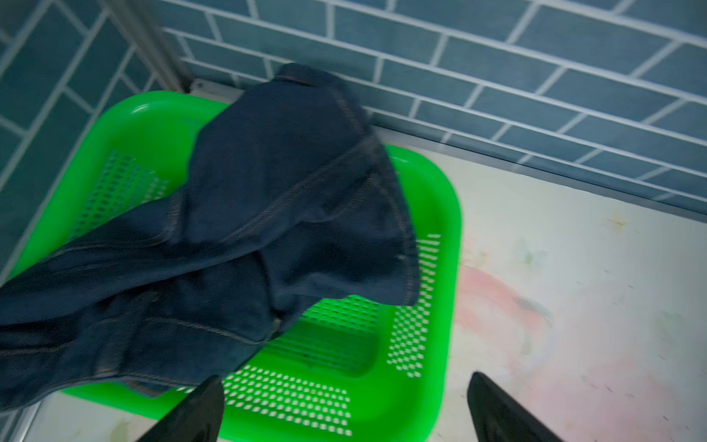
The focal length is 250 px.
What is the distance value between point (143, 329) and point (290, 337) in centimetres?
14.8

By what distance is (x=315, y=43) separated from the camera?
0.283 metres

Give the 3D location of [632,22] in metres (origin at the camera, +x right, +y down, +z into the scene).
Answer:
(0.235, -0.166, 0.204)

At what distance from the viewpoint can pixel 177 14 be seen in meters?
0.288

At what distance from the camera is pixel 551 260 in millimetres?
344

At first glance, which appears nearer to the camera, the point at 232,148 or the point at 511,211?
the point at 232,148

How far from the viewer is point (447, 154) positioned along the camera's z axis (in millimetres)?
382

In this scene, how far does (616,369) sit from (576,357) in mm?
55

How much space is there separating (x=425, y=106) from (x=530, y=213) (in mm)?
210

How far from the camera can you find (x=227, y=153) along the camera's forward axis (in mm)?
231

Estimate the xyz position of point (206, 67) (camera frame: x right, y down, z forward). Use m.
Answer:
(-0.199, -0.227, 0.353)

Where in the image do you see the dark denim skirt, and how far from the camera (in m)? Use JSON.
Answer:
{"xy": [268, 229], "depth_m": 0.242}

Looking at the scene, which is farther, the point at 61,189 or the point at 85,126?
the point at 85,126

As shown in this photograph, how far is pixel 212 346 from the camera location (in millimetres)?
194

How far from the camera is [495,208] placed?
355 millimetres

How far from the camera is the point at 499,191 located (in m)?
0.362

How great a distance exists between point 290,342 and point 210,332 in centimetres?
11.4
